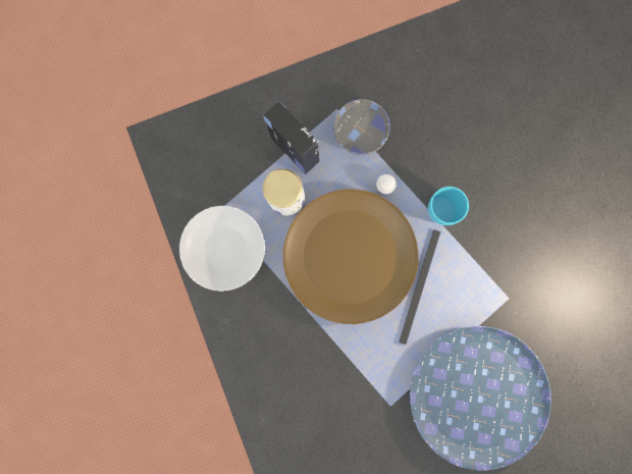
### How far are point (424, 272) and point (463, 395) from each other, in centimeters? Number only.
25.4

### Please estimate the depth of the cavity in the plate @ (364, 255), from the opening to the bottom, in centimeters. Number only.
2.3

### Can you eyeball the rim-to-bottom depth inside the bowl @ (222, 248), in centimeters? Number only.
3.8

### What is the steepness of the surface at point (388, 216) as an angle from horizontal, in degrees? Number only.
27

